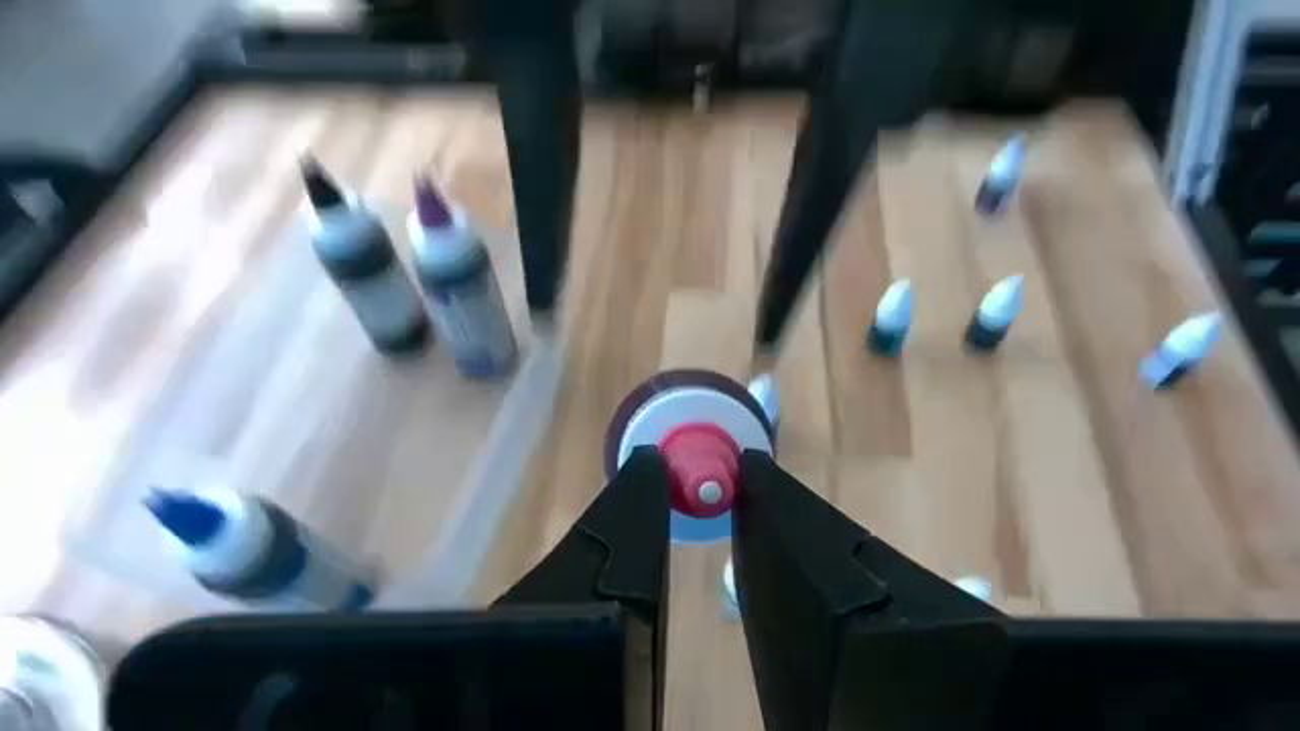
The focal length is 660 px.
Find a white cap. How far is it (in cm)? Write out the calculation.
Location: (1000, 305)
Opposite edges: (984, 326), (1022, 278)
Span in the image = √((1022 − 984)² + (326 − 278)²) = 61 px
Real span ≈ 3.0 cm
Depth = focal length × real span ÷ span in the image = 660 × 3.0 ÷ 61 = 32.5 cm
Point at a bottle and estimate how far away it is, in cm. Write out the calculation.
Location: (258, 559)
Opposite edges: (241, 599), (273, 505)
Span in the image = √((273 − 241)² + (599 − 505)²) = 99 px
Real span ≈ 3.4 cm
Depth = focal length × real span ÷ span in the image = 660 × 3.4 ÷ 99 = 22.7 cm
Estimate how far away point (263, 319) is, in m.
0.411
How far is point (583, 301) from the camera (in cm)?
40.6
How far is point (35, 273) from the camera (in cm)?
43.1
